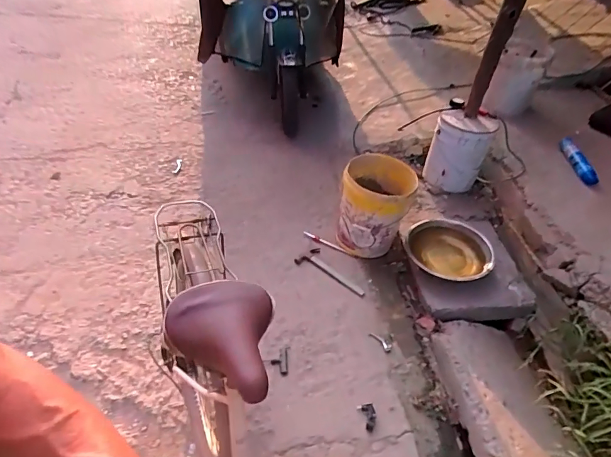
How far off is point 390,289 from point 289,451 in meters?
0.785

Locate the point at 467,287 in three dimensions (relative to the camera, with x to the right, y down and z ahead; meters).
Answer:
(0.700, 0.253, 1.851)

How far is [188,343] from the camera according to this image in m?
0.739

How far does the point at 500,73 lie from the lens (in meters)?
2.444

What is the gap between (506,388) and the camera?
5.191 feet

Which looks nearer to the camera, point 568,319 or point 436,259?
point 568,319

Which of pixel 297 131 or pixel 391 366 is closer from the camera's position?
pixel 391 366

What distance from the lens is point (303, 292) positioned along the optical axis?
1791mm

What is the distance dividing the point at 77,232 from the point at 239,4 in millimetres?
1414

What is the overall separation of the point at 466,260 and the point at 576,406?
67.6 cm

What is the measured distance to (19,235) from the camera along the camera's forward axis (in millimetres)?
1997

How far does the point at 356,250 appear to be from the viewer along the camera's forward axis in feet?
6.436

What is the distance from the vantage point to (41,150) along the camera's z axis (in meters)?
2.465

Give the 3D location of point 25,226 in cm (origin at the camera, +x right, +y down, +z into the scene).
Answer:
(-132.8, -0.7, 203.9)

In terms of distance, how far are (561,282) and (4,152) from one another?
9.538 feet

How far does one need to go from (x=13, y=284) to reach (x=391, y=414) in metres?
1.599

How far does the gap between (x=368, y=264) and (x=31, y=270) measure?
1.462 m

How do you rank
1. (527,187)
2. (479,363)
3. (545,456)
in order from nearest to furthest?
(545,456), (479,363), (527,187)

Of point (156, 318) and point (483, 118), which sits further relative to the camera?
point (483, 118)

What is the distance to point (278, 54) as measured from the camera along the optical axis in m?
2.451

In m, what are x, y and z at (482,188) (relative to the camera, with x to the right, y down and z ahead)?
(0.962, -0.220, 2.337)

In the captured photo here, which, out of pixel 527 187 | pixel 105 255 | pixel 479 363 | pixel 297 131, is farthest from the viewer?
pixel 297 131

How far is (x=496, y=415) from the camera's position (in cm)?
146.1
